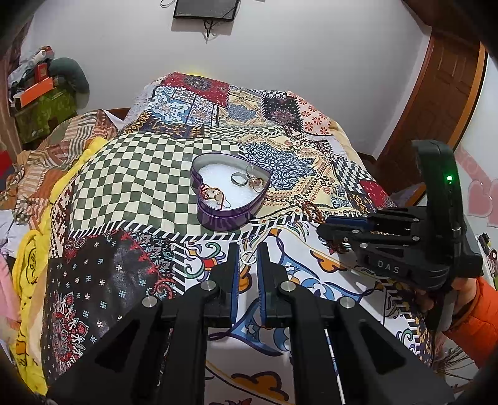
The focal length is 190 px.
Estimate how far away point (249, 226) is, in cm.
21.4
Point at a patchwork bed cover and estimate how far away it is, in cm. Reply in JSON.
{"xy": [128, 238], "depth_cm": 15.4}
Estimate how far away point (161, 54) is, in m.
0.932
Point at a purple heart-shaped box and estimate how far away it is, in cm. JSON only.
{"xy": [211, 218], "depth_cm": 19.4}
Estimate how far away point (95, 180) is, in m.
0.194
